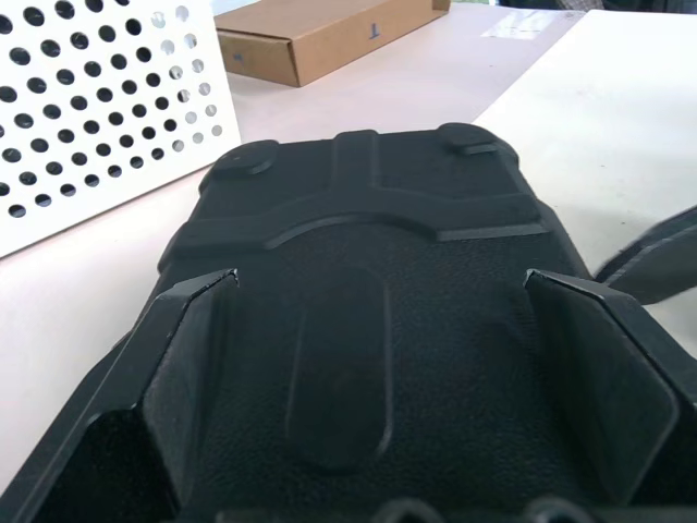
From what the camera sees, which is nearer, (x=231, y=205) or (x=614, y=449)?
(x=614, y=449)

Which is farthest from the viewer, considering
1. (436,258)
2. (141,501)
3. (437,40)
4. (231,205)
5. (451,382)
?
(437,40)

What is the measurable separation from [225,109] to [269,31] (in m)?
0.15

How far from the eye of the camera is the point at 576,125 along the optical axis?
0.934ft

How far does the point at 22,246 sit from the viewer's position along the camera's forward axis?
24.1 centimetres

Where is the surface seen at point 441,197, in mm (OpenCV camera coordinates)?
(30, -22, 140)

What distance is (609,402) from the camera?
0.07 metres

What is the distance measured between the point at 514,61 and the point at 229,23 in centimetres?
27.9

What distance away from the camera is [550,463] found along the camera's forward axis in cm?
7.5

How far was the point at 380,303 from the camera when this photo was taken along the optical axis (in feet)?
0.34

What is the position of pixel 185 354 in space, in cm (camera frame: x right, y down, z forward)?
(-2.8, 1.5, 7.2)

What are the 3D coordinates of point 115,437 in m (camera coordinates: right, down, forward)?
(-0.032, 0.024, 0.058)

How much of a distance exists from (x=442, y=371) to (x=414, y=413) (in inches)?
0.46

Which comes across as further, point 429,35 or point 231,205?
point 429,35

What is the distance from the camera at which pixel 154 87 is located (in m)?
0.25

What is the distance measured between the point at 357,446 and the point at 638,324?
0.171 ft

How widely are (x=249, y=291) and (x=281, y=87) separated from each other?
33.4cm

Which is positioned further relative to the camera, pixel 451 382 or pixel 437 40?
pixel 437 40

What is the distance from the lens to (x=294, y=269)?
0.12 meters

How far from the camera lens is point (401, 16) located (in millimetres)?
474

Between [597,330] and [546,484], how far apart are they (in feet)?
0.09

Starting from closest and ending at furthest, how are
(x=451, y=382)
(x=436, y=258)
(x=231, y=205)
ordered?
(x=451, y=382)
(x=436, y=258)
(x=231, y=205)

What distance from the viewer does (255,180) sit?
6.41 inches
